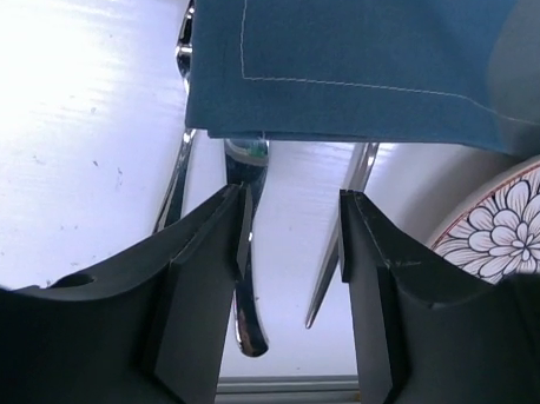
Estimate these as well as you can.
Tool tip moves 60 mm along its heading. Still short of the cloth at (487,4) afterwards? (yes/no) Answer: yes
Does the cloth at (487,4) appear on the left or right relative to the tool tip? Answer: right
